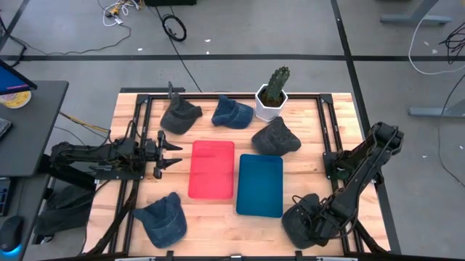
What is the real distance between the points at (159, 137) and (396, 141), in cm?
77.6
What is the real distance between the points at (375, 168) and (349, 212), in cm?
14.4
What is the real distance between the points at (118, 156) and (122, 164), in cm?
8.2
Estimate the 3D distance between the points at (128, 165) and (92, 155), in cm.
13.0
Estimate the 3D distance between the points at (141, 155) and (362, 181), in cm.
73.1
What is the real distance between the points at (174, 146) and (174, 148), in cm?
0.6
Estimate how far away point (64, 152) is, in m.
0.847
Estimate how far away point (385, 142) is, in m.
0.671
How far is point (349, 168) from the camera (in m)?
0.898
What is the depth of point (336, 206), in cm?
66.7
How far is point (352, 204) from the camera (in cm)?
65.7
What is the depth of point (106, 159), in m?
0.851
